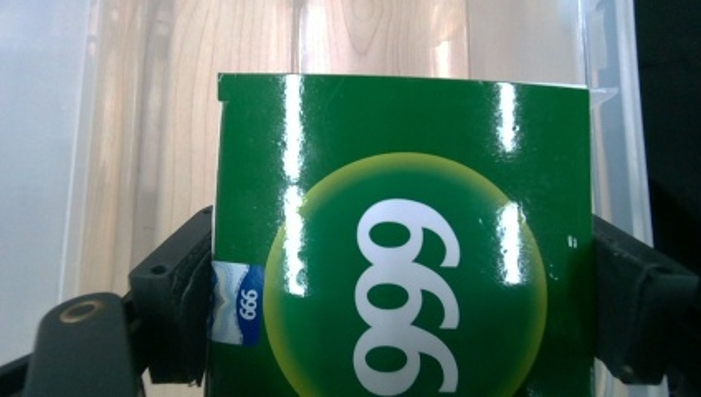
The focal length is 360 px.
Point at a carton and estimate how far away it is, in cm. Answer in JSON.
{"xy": [405, 166], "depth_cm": 7.0}
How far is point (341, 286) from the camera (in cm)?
7.0
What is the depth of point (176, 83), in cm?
19.3
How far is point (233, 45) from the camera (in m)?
0.194
